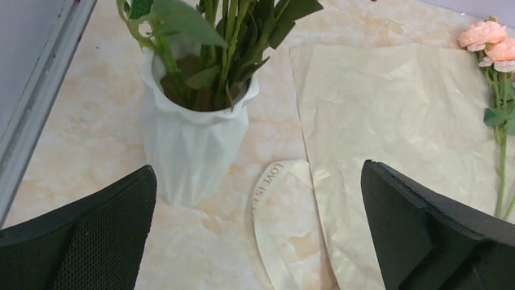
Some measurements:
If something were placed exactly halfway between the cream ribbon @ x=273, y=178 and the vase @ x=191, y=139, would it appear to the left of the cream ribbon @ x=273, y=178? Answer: yes
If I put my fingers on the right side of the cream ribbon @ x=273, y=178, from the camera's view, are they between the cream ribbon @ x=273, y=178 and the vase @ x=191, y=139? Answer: no
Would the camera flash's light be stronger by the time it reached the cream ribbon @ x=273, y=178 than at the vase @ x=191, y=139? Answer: no
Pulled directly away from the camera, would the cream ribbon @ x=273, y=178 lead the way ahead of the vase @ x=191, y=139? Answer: yes
